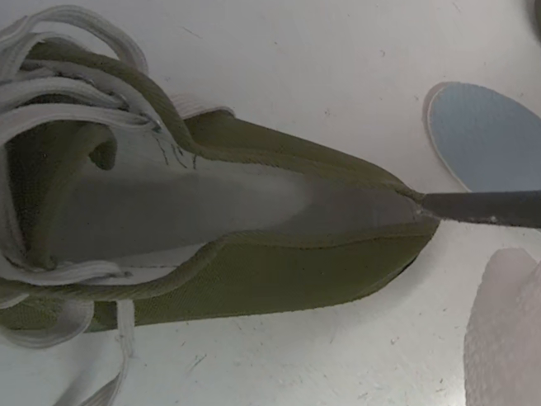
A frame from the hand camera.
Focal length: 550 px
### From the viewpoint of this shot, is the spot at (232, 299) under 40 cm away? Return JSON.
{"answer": true}

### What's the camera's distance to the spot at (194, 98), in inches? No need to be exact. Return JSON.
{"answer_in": 13}

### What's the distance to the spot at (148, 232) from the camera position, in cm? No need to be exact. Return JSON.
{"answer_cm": 28}

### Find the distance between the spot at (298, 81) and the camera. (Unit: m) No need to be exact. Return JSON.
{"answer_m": 0.34}

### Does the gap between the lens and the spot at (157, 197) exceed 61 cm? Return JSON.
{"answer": false}

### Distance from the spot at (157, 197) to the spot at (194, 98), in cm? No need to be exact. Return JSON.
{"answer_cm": 6}

